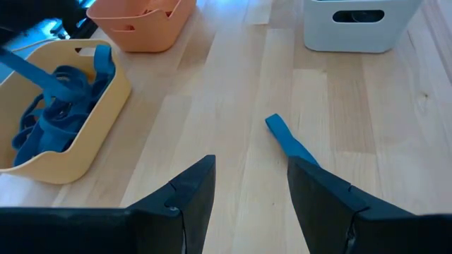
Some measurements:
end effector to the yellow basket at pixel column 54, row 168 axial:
12.6 cm
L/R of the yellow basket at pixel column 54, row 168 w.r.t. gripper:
left
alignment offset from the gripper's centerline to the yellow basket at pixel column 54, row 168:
left: 20.5 cm, down: 7.2 cm
